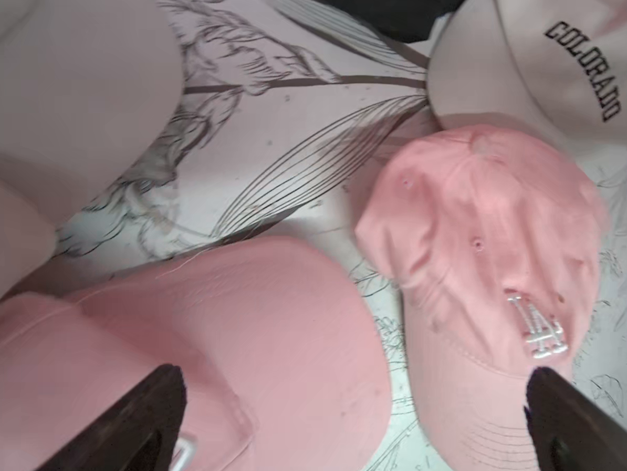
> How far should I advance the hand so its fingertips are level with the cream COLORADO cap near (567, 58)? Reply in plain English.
About 21.2cm along the axis.
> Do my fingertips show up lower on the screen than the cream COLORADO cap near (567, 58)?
Yes.
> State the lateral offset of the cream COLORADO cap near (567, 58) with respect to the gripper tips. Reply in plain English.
15.7cm right, approximately.
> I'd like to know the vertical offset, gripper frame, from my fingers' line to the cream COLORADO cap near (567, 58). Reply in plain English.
4.9cm up in the wrist view.
